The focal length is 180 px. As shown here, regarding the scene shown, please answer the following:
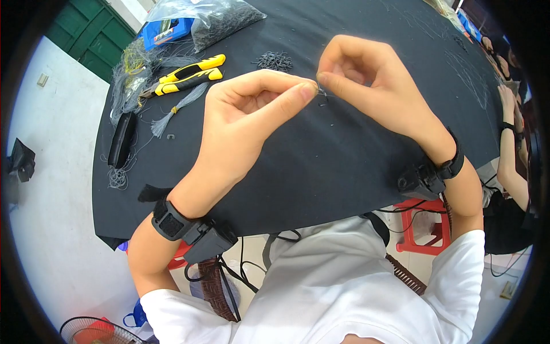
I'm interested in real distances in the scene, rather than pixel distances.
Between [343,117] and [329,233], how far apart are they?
213 millimetres

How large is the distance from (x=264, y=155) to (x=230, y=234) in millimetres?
99

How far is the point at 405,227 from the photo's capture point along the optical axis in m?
0.718

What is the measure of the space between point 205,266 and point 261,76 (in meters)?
0.312

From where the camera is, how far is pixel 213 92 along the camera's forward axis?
0.398 ft

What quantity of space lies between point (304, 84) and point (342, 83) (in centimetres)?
3.3

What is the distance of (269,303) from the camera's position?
0.189m

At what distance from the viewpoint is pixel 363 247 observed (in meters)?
0.300

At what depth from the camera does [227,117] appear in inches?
4.79

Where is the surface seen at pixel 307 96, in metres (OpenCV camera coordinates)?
(0.023, -0.054, 0.115)

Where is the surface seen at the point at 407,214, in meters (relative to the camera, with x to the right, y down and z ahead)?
(0.693, 0.216, 0.700)

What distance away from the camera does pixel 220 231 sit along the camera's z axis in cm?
16.9

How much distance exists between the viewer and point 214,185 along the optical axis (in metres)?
0.134

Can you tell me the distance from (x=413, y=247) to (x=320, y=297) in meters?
0.881

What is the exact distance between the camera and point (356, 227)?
1.048 feet

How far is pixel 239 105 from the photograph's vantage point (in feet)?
0.432

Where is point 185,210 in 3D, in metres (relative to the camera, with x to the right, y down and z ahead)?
(-0.080, 0.034, 0.141)

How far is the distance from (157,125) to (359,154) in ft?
1.000
